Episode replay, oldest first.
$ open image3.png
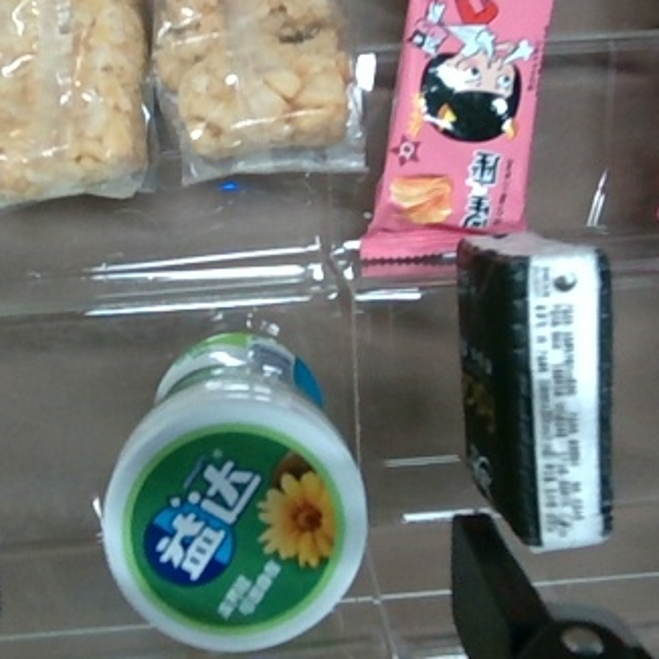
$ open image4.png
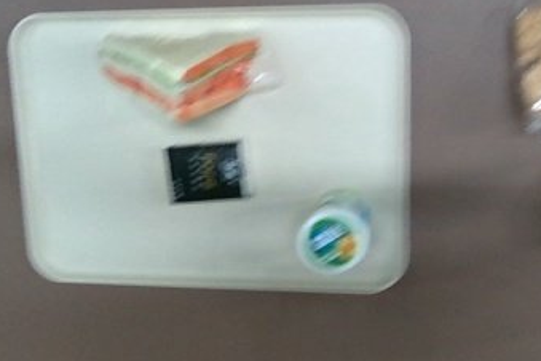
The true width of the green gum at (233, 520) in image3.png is 0.054 m.
